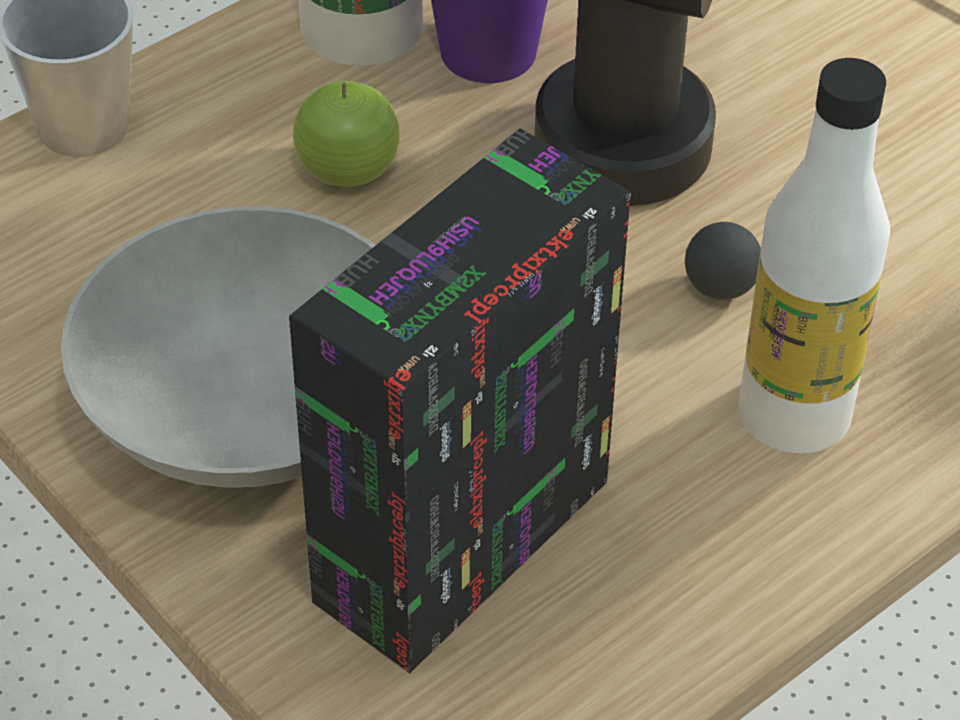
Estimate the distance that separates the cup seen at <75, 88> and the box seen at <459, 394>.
40.5 cm

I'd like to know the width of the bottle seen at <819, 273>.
5.8 cm

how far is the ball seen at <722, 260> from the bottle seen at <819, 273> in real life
14.5 cm

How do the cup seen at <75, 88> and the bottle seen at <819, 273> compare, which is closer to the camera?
the bottle

